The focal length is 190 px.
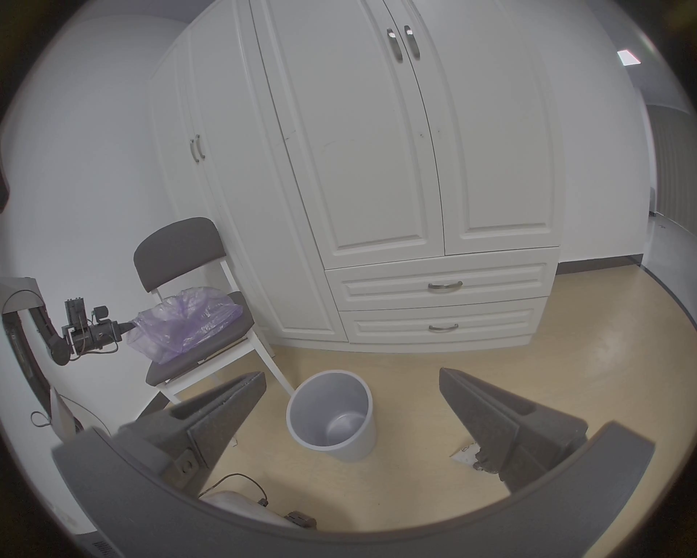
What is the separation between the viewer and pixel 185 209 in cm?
70.4

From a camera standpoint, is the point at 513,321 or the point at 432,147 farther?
the point at 513,321

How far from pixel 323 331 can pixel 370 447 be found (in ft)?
1.651

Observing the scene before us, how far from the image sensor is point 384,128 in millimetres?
396

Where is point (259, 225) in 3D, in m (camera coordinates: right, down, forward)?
(-0.331, -0.200, 0.642)

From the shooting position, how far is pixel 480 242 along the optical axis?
1.536ft

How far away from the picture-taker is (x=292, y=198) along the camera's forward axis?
0.557 meters

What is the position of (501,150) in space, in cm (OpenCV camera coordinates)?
(39.1, -32.9, 33.5)

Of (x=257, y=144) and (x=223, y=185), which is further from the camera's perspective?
(x=223, y=185)

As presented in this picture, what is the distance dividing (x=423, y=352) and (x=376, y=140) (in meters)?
0.789

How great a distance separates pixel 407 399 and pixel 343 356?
0.360 meters

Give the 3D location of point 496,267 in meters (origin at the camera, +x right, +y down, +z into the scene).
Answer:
(0.451, -0.036, 0.483)

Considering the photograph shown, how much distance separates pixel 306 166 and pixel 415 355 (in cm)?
81.8

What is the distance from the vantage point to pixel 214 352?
0.423m

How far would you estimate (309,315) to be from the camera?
804 mm

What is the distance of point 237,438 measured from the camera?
21.45 inches

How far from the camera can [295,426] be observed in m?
0.399

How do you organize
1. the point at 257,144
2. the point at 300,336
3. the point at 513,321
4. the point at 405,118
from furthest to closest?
the point at 300,336
the point at 513,321
the point at 257,144
the point at 405,118

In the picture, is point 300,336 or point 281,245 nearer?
point 281,245

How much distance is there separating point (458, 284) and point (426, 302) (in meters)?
0.127

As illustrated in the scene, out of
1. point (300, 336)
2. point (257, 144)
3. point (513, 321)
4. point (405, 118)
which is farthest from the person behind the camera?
point (300, 336)

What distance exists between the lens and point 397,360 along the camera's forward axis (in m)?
0.759

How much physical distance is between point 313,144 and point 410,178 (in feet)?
0.943
